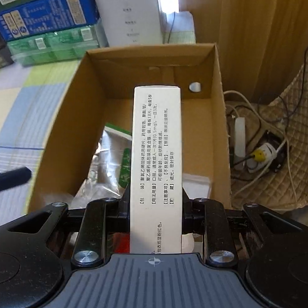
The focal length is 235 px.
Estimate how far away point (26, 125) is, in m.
0.455
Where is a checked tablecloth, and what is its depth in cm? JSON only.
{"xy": [0, 112], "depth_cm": 48.8}
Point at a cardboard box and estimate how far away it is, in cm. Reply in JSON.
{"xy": [152, 56], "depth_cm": 35.6}
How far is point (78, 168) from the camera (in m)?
0.345
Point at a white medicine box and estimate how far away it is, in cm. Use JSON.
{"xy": [156, 155], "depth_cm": 10.0}
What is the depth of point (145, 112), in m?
0.106
